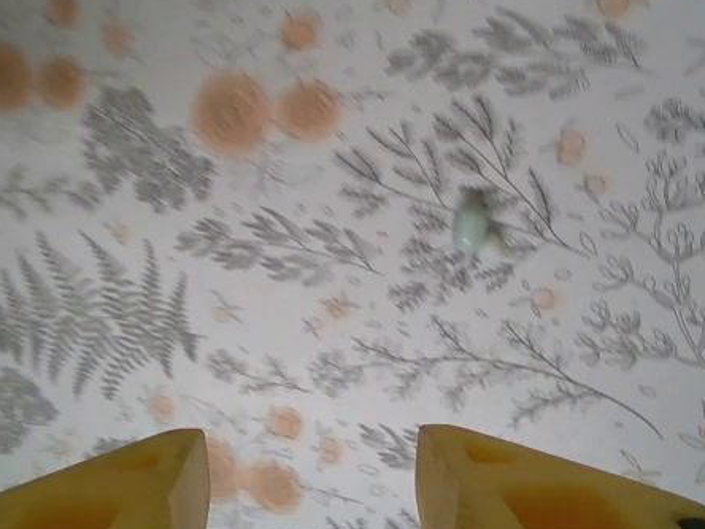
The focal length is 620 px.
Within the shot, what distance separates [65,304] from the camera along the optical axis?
13.91 inches

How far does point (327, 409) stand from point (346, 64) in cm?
17.2

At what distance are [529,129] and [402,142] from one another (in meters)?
0.056

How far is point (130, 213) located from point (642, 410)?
26.8cm

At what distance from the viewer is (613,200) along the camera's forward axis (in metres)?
0.272

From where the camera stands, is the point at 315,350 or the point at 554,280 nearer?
the point at 554,280

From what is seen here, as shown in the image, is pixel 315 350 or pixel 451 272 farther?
pixel 315 350

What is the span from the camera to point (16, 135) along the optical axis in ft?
1.120

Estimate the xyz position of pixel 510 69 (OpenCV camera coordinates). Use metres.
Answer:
(0.069, -0.086, 0.271)

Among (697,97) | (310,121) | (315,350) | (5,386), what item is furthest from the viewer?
(5,386)

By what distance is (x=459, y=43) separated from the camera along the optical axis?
0.274 metres

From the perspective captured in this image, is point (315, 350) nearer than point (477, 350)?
No

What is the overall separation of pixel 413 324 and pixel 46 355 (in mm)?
222

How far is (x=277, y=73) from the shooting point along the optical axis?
29.7 centimetres

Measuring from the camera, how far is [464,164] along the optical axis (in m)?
0.284

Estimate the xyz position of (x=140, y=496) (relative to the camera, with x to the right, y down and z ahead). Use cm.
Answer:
(-2.4, 2.6, 7.0)

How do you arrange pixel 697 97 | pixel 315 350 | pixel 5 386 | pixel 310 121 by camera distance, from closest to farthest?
pixel 697 97 → pixel 310 121 → pixel 315 350 → pixel 5 386

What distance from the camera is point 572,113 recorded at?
26.9cm

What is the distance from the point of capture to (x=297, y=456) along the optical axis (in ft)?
1.092

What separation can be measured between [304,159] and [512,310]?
0.121m

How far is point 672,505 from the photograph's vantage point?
0.071 m

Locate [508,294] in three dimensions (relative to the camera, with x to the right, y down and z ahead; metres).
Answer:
(0.071, 0.013, 0.290)

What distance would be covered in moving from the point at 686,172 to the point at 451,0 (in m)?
0.123
